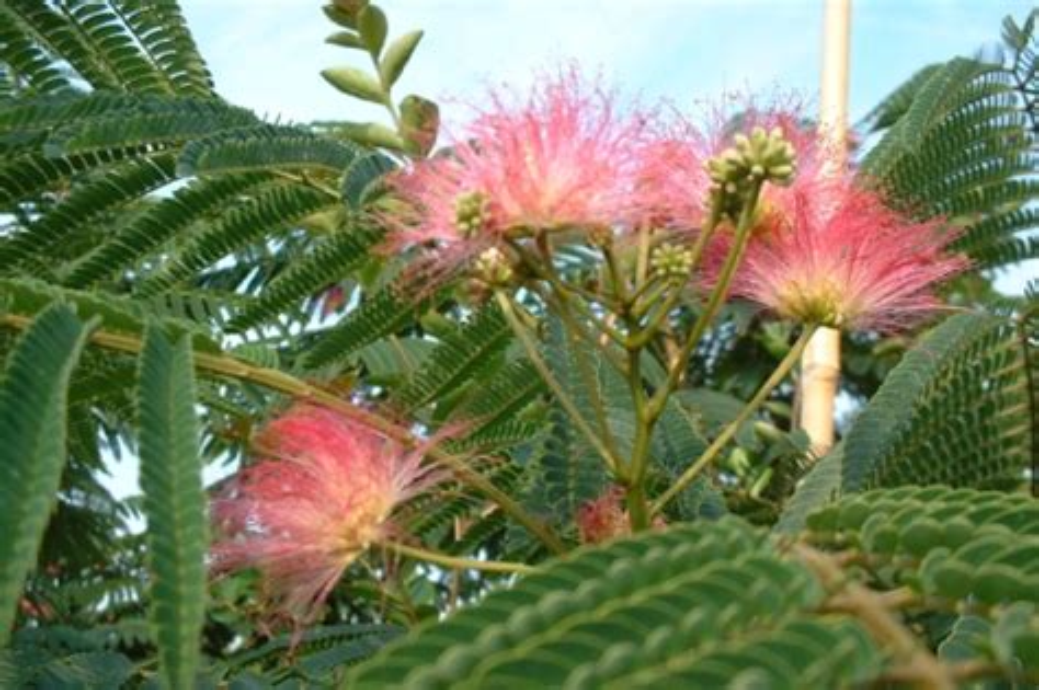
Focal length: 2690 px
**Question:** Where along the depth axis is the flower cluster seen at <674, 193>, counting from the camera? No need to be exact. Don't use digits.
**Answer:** sixty centimetres

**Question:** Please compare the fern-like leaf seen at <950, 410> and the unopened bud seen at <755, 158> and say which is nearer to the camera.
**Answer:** the unopened bud

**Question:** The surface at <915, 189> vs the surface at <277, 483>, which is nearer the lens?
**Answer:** the surface at <277, 483>

